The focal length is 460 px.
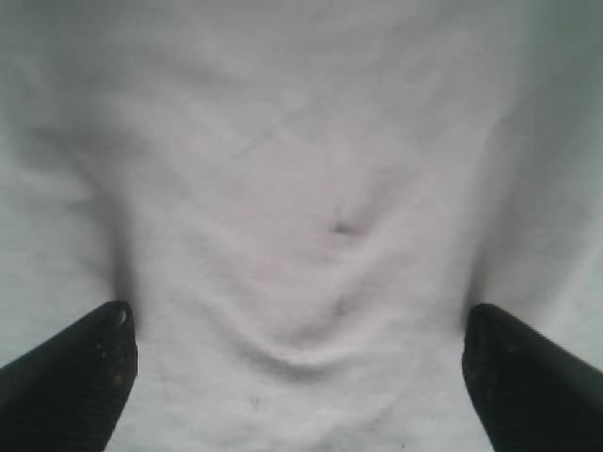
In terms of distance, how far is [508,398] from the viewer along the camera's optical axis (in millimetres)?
99

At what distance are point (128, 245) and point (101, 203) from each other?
13 millimetres

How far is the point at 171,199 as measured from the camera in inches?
4.60

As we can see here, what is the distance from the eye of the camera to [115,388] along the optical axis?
0.107 meters

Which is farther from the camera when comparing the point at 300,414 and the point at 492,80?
the point at 300,414

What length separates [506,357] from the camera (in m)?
0.099

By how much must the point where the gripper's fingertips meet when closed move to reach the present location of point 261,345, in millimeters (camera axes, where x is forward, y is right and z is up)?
(10, -10, -7)

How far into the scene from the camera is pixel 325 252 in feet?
0.399

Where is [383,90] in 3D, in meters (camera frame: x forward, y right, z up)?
(0.109, 0.020, 0.027)

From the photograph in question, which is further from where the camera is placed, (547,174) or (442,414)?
(442,414)

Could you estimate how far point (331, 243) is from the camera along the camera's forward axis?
0.121 meters

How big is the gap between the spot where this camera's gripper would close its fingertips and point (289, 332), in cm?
1.0

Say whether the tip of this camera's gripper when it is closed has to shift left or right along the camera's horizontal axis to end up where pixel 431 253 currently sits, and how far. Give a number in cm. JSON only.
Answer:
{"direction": "right", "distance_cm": 3.5}

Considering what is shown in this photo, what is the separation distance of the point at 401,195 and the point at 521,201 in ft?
0.099

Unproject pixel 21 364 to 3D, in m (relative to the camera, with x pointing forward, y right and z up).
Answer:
(0.085, -0.050, -0.028)

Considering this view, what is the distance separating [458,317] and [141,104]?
9.9cm

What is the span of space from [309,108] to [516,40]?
0.160ft

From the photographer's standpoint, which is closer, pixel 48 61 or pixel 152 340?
pixel 48 61

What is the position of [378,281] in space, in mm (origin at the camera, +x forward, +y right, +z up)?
(124, 21, -20)

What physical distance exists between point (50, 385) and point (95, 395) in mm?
19

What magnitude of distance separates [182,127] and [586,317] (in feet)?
0.389

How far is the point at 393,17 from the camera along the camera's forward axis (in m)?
0.104

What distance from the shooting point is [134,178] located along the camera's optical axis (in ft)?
0.378

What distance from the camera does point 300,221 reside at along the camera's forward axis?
0.119m

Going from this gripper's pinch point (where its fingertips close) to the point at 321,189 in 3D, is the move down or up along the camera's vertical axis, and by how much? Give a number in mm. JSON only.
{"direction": "up", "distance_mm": 36}
